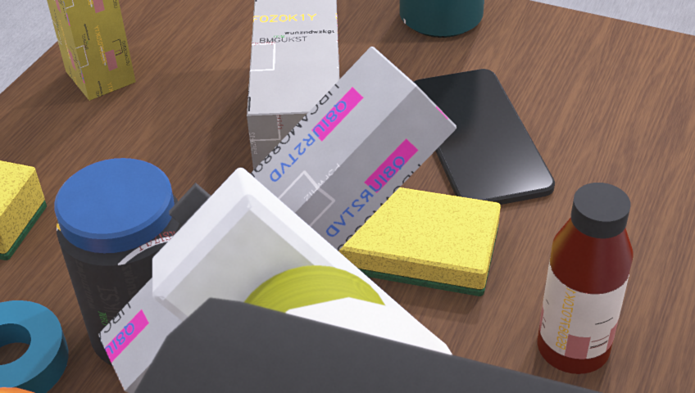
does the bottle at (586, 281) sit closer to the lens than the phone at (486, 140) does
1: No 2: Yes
2
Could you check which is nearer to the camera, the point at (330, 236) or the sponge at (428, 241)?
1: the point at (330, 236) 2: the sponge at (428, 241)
1
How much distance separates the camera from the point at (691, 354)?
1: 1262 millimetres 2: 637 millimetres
2
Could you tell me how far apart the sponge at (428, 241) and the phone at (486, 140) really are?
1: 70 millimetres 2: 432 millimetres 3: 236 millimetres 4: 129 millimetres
4
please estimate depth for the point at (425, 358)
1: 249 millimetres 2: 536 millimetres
1
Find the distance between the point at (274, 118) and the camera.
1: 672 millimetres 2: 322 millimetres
1
